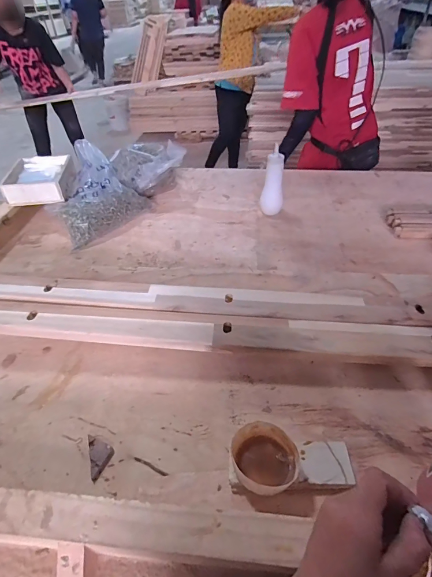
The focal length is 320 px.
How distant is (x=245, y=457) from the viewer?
0.445 metres

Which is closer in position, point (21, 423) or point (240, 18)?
point (21, 423)

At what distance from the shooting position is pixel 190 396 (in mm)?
540

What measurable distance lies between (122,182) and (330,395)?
763 millimetres

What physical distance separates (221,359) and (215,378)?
0.038 m

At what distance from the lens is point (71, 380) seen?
56.8 cm

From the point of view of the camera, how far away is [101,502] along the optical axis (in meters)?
0.375

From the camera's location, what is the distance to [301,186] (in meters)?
1.103

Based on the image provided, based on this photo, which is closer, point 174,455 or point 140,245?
point 174,455

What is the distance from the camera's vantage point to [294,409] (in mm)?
520

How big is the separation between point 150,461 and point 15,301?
1.232ft

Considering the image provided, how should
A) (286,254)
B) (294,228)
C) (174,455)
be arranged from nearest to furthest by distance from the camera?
1. (174,455)
2. (286,254)
3. (294,228)

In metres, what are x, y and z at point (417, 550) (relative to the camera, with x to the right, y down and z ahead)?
(0.146, 0.190, 0.235)

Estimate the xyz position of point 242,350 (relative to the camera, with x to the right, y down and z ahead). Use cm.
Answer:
(4.5, 10.2, 53.8)

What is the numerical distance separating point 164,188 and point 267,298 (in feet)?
2.084

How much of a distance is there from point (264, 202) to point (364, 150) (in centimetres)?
67.9

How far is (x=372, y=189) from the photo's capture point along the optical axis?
1.017 metres

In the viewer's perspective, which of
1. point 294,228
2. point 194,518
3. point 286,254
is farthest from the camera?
point 294,228

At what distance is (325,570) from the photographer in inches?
9.43

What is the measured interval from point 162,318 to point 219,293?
121 millimetres

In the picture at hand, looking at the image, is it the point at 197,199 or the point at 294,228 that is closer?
the point at 294,228

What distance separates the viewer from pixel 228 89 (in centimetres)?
228.3

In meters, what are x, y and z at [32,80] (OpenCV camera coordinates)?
(-1.172, -1.326, 2.057)
